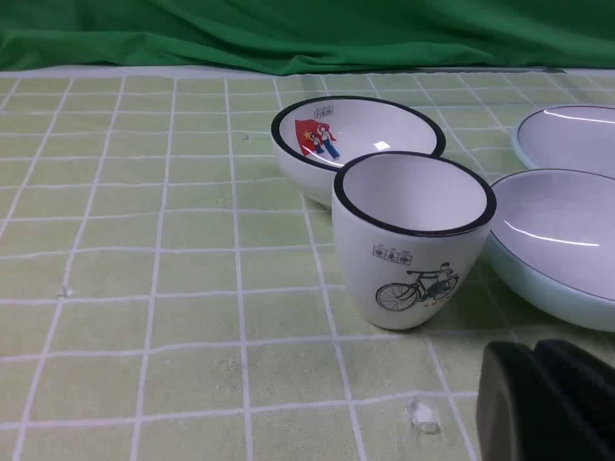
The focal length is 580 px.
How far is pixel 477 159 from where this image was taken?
1.503ft

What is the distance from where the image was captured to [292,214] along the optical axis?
38.5cm

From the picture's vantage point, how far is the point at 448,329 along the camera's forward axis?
30.7cm

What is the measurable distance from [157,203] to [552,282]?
0.809ft

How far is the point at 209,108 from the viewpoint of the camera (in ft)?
1.668

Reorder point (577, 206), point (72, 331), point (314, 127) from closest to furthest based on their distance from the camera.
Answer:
point (72, 331)
point (577, 206)
point (314, 127)

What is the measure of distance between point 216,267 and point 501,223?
7.24 inches

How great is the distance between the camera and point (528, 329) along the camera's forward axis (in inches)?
12.23

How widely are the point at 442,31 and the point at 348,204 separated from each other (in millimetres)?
416

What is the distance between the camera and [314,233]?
37.0 cm

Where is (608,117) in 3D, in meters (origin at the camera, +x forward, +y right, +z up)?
(0.503, 0.259, 0.097)

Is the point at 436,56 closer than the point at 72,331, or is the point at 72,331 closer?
the point at 72,331

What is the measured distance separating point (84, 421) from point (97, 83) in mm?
375

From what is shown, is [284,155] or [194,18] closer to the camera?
[284,155]

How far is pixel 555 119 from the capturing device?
0.496m

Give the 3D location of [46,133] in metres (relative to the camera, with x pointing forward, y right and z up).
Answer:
(0.457, -0.205, 0.076)

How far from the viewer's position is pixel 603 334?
311 mm

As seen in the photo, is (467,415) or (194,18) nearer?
(467,415)

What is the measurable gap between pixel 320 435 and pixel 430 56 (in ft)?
1.513

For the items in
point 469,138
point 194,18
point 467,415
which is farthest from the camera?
point 194,18

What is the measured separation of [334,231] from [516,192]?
0.489 ft

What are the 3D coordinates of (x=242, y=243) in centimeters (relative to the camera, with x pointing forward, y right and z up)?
(35.7, -4.0, -0.8)

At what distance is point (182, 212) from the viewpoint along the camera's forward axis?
1.248ft
